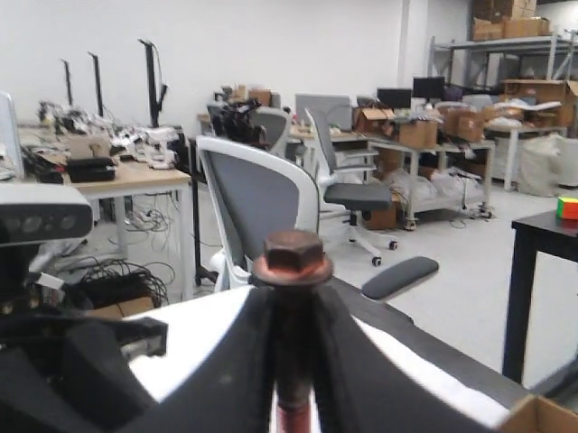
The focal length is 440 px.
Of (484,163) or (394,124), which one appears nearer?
(394,124)

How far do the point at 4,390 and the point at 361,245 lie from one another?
10.287 feet

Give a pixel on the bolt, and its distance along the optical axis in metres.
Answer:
[291,263], 0.105 metres

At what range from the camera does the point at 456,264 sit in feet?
9.651

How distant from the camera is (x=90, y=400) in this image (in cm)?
19.3

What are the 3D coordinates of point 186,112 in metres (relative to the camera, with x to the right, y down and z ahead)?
(-1.191, -0.969, 5.117)

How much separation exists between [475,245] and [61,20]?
414.0cm

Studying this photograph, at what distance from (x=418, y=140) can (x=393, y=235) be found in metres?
0.787

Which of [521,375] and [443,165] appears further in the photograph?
[443,165]

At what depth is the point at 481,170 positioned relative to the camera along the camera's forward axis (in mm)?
4507

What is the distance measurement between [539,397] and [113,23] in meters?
4.815

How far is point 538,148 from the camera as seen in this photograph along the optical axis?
15.335 feet

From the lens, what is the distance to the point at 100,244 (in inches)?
129.04

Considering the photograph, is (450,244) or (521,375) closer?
(521,375)

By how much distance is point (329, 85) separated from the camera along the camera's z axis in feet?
19.637

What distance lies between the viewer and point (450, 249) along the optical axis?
3225 mm

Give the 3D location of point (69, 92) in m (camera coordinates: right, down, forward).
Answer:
(-2.126, -1.004, 4.316)

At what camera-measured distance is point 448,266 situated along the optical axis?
2.909 m
